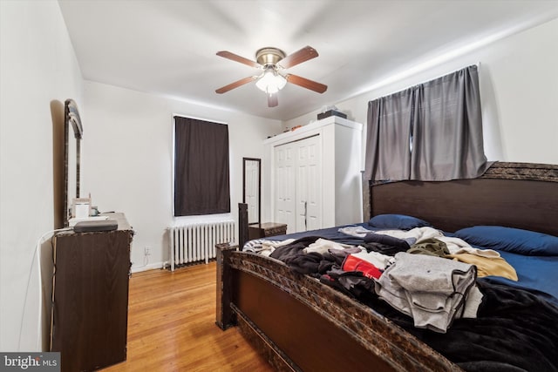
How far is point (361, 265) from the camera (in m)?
1.162
